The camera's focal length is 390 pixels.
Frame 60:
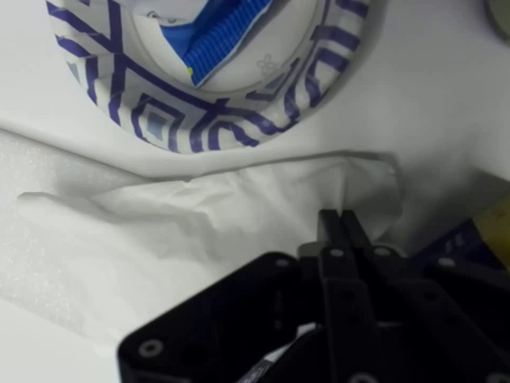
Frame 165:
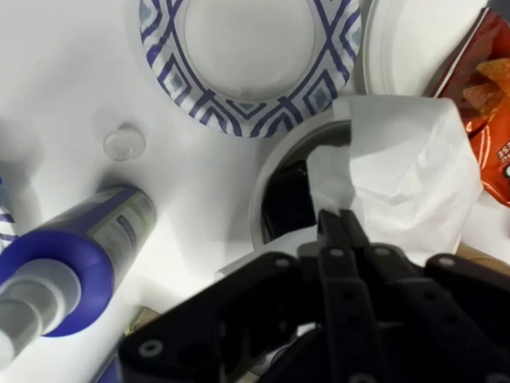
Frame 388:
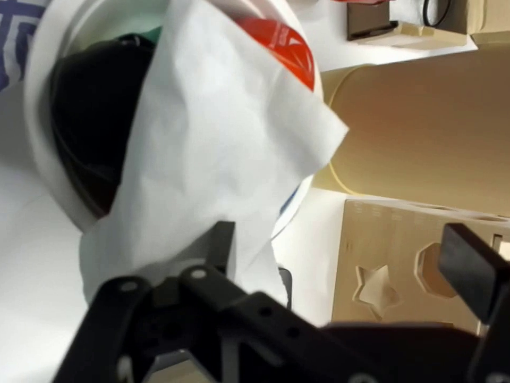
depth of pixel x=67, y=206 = 15.4 centimetres.
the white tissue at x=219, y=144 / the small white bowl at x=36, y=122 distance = 6.8 centimetres.
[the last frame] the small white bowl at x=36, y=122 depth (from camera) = 14.5 centimetres.
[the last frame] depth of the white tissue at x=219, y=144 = 14.0 centimetres.
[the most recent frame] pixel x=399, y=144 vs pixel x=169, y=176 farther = Pixel x=399, y=144.
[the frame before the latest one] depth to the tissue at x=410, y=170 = 17.5 centimetres.
